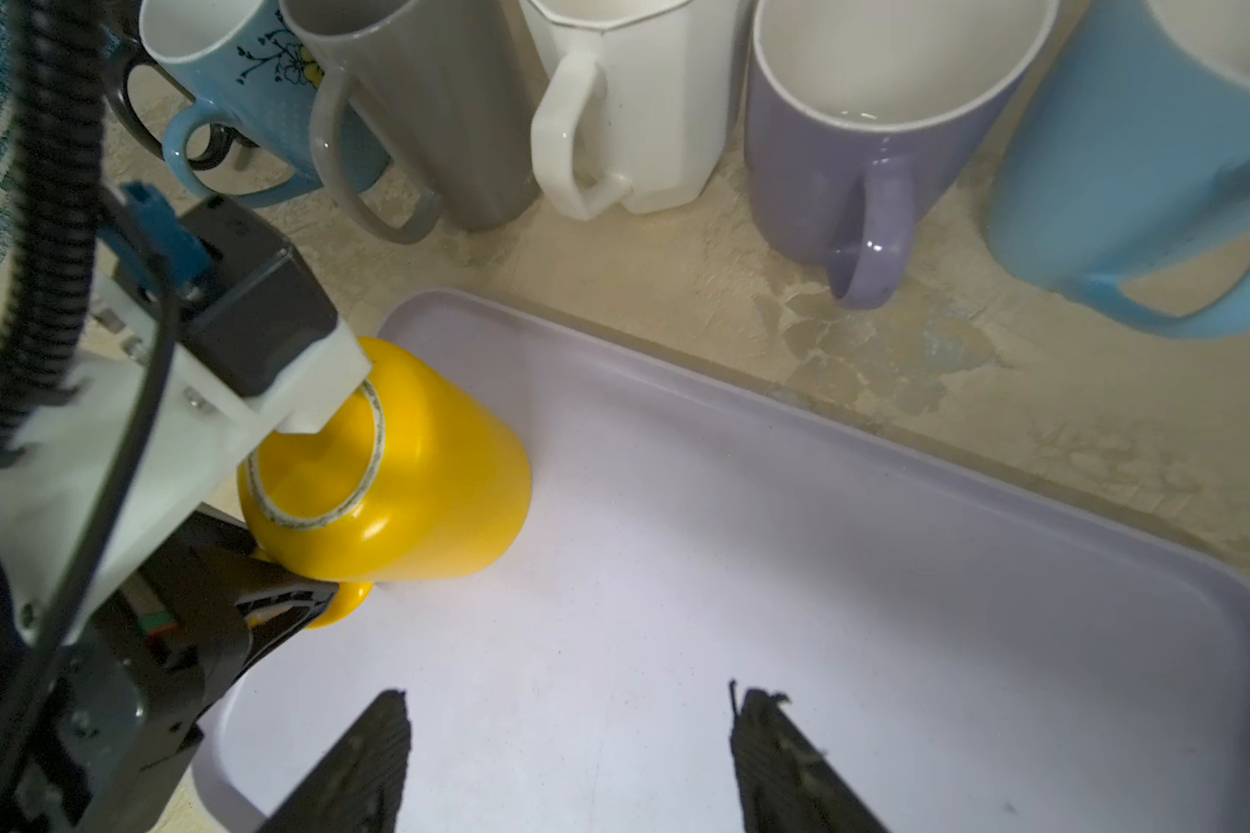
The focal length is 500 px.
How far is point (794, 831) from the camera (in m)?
0.07
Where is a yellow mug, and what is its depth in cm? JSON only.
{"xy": [393, 496], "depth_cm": 15.3}
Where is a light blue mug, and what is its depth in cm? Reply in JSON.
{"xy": [1149, 164], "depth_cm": 14.1}
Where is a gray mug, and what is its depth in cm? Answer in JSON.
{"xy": [418, 59], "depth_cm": 19.1}
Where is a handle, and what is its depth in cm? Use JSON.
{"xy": [577, 83], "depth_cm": 16.6}
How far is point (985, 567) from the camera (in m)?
0.19
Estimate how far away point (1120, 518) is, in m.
0.19
